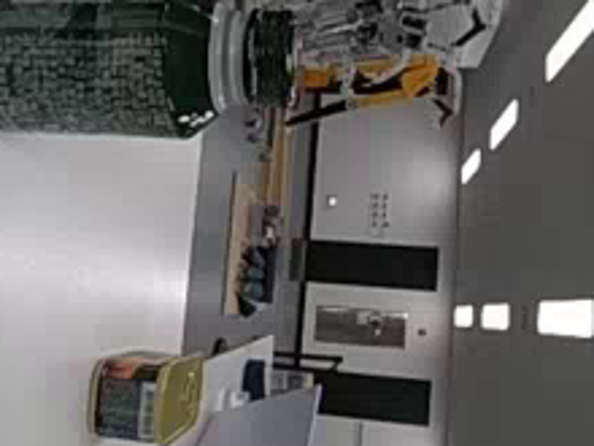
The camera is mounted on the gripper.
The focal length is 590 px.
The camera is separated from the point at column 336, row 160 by 10.68 meters.
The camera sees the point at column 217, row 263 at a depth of 4.32 meters.
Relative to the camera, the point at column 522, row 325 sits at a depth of 6.21 meters.
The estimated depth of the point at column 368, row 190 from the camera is 10.52 meters.
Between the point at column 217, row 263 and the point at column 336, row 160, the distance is 6.65 meters.
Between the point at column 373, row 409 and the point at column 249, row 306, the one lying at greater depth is the point at column 373, row 409.
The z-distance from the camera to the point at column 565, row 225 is 5.21 meters.
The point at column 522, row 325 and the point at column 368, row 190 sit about 4.73 meters from each other.
